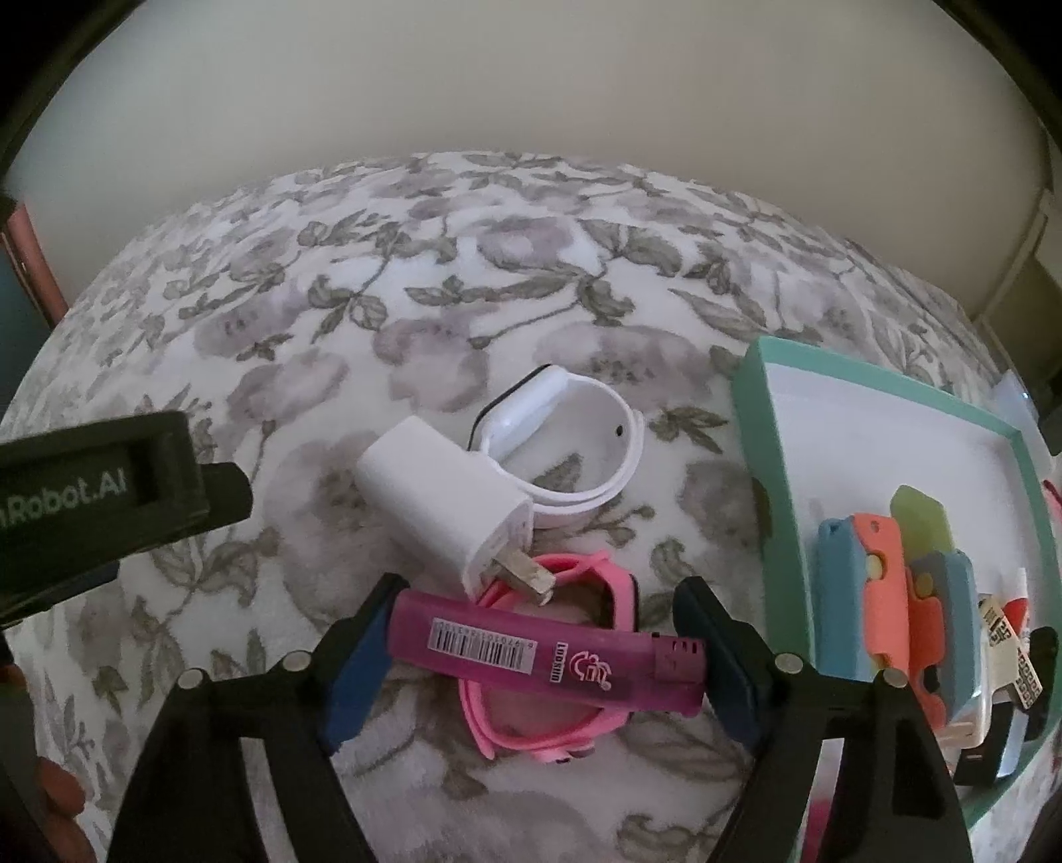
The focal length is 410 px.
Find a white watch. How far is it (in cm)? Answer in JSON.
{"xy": [506, 423], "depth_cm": 11.9}
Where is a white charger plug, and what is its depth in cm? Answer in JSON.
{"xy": [440, 498], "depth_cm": 9.5}
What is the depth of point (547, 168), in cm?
29.0
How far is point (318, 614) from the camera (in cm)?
11.7
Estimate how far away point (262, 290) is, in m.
0.204
